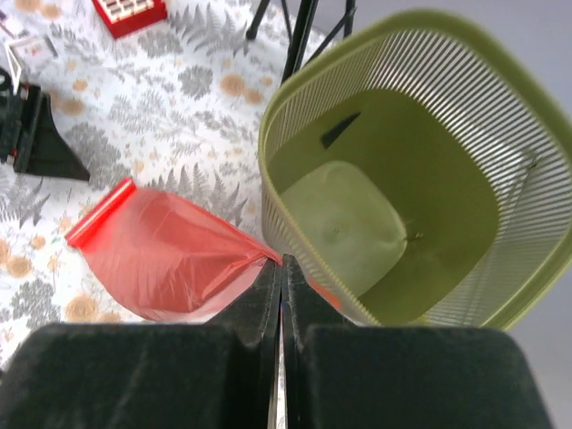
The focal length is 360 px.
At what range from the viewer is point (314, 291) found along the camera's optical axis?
103 mm

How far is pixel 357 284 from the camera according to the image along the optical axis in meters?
0.543

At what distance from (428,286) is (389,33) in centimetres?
27.0

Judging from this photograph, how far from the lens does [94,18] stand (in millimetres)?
589

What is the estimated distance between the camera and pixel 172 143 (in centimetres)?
55.9

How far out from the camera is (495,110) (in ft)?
1.073

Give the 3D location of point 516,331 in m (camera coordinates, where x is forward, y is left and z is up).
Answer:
(0.507, -0.331, -0.168)

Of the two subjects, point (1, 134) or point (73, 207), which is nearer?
point (1, 134)

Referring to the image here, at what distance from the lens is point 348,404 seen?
0.029 metres

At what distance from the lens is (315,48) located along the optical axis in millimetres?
637

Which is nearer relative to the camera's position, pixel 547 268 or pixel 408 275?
pixel 547 268

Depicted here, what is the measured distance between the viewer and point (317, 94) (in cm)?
32.0

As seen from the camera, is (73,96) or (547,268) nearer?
(547,268)

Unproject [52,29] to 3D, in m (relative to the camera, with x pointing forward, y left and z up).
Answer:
(0.574, 0.380, 0.300)

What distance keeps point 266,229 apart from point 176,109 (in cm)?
26.1

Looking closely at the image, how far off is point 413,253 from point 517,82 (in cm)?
29.3

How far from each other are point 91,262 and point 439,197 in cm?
47.7
